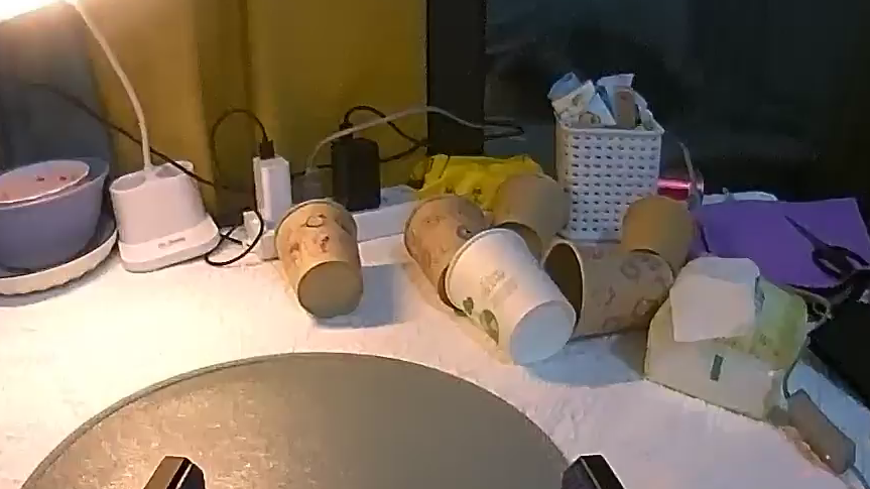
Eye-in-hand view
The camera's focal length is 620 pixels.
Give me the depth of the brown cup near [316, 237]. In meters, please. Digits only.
0.487
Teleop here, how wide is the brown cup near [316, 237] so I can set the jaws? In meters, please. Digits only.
0.064
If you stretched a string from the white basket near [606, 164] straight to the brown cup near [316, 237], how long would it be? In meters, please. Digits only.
0.288
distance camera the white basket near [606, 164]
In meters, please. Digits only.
0.561
